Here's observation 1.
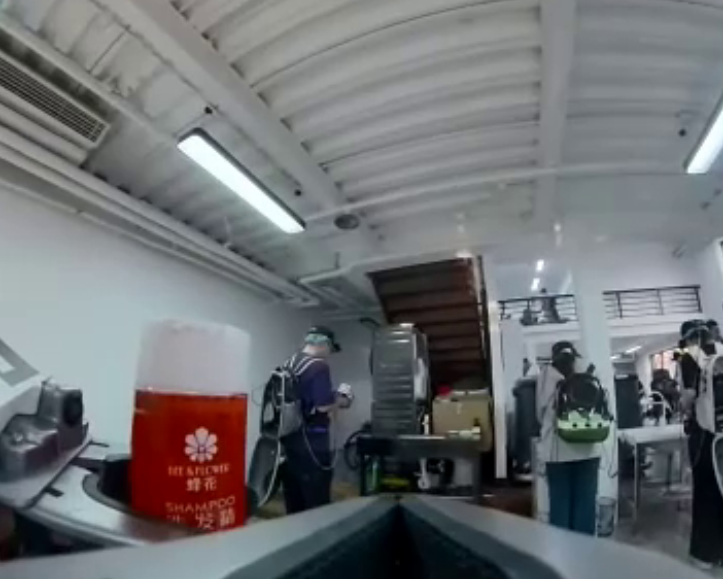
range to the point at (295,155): 2.10m
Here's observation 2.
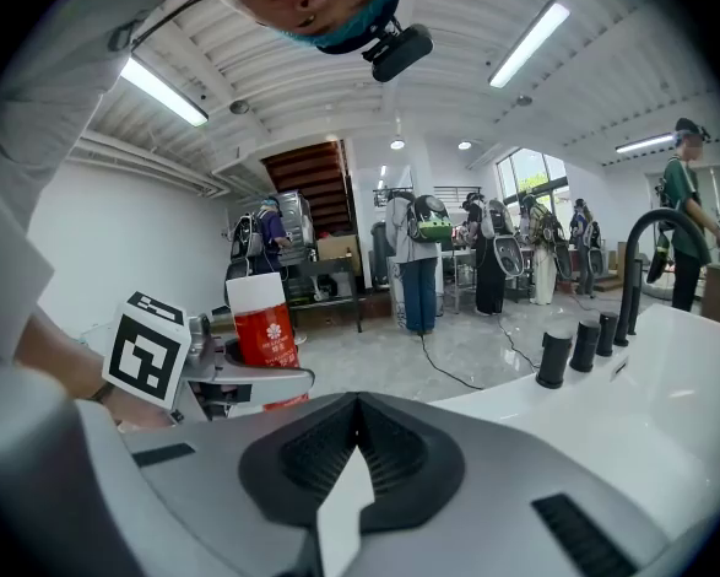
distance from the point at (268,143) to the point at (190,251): 2.10m
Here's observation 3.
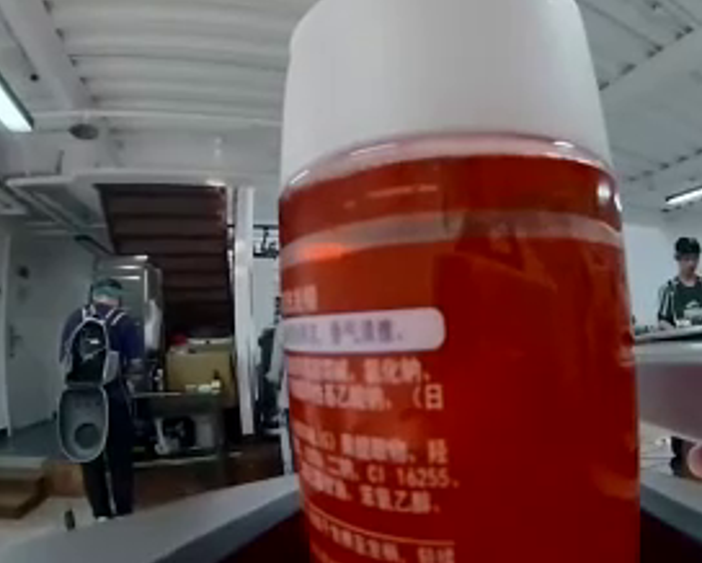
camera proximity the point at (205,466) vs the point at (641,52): the point at (641,52)
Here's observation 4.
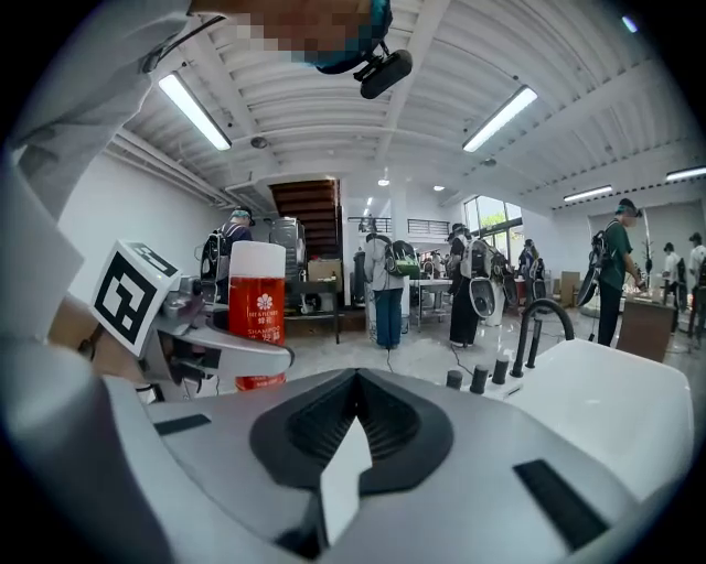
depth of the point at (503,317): 2.40m
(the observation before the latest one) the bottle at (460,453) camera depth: 0.05m
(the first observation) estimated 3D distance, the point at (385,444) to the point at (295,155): 2.24m
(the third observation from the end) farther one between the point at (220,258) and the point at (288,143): the point at (220,258)
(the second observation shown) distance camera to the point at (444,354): 1.35m
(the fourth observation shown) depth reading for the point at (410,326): 2.69m
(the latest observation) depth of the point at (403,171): 2.61m
